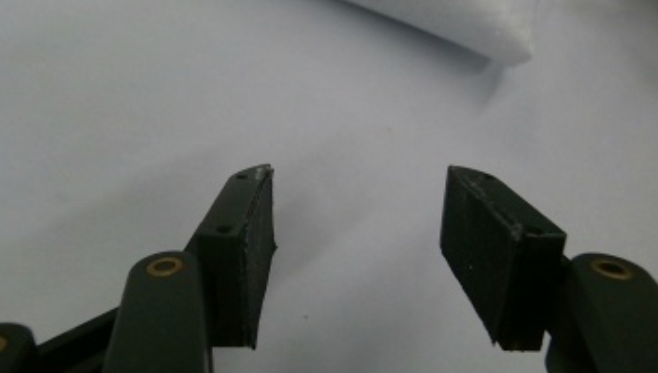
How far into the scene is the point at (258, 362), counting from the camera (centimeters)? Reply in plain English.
The camera is separated from the point at (258, 362) by 11.1 cm.
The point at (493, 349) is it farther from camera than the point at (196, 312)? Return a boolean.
true
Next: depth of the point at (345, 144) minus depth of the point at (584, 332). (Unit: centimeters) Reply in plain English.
Subtracting the depth of the point at (584, 332) from that of the point at (345, 144) gives 8.3 cm.
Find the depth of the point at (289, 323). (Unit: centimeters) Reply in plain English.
The camera is separated from the point at (289, 323) by 11.7 cm.
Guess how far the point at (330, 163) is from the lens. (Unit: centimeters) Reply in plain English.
The camera depth at the point at (330, 163) is 14.1 cm.
